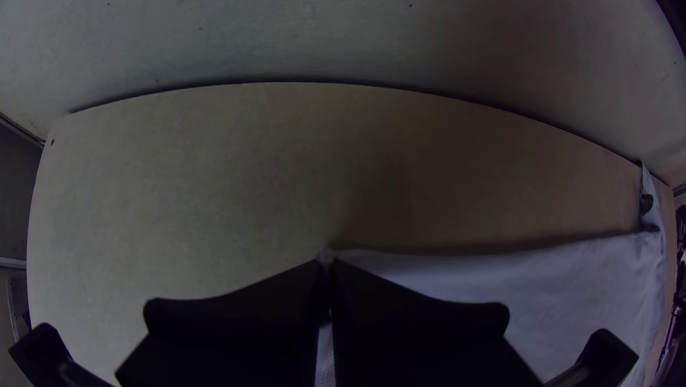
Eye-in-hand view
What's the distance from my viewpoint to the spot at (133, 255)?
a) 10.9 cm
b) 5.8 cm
a

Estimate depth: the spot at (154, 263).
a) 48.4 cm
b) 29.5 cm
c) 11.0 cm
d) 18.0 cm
c

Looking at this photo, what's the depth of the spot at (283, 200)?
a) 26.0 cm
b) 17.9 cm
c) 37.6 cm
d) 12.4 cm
d

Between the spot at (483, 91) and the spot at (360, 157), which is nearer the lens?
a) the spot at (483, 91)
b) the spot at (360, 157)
b

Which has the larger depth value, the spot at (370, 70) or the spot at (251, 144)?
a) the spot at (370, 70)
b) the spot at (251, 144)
a

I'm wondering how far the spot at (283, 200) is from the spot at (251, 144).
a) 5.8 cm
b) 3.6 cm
b

